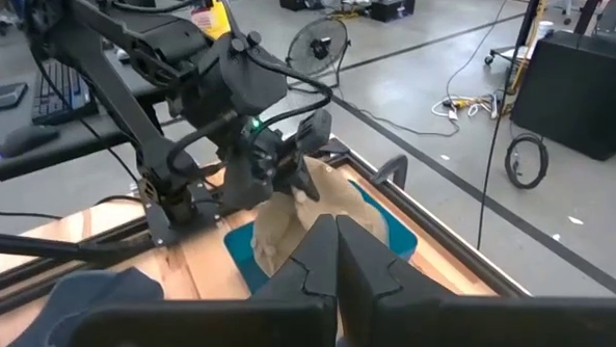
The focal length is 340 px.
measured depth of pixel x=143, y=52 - 34 cm.
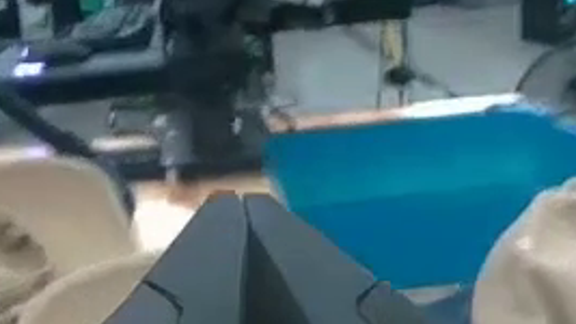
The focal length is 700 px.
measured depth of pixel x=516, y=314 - 33 cm.
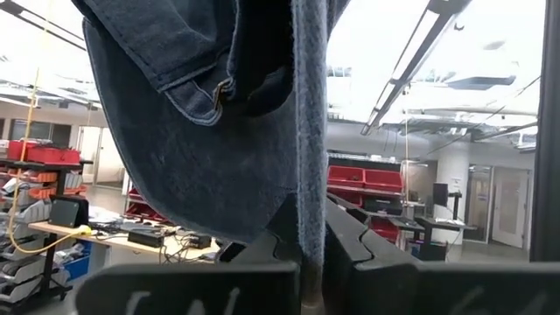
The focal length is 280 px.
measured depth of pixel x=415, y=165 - 447 cm.
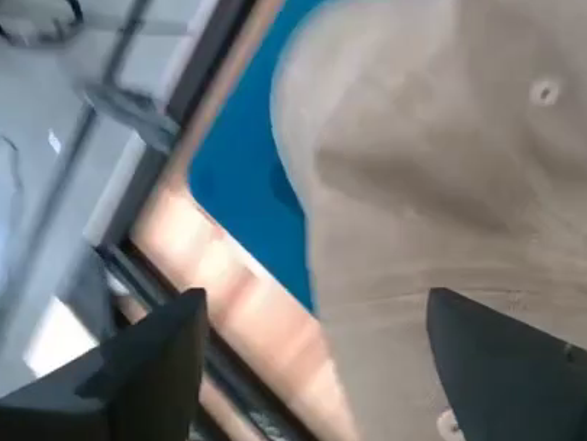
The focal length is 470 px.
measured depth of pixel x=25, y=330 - 192 cm.
